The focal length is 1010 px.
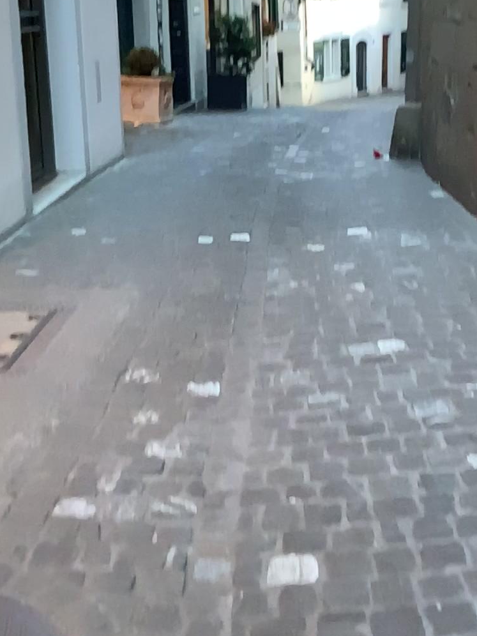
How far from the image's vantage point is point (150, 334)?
3.85 meters

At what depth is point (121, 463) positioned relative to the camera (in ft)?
9.24

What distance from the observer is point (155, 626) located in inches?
83.6

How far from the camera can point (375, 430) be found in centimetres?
293

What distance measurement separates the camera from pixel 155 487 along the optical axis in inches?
105

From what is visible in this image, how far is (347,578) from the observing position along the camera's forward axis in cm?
223

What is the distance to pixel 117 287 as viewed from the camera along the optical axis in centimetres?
447

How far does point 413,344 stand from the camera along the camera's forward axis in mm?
3645

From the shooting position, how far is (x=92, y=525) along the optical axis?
2.50 metres
